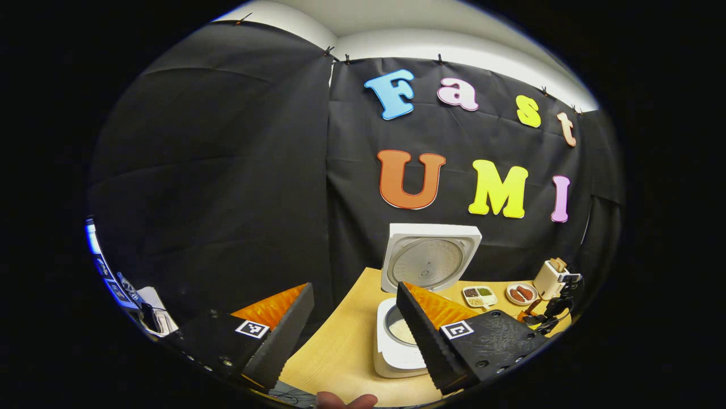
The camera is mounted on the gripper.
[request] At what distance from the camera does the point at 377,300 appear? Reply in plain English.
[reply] 22.9 inches.
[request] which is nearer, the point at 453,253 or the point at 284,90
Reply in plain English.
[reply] The nearer one is the point at 453,253.
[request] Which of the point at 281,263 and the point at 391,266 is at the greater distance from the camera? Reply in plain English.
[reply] Looks like the point at 281,263.
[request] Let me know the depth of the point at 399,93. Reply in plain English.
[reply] Approximately 28.8 inches.
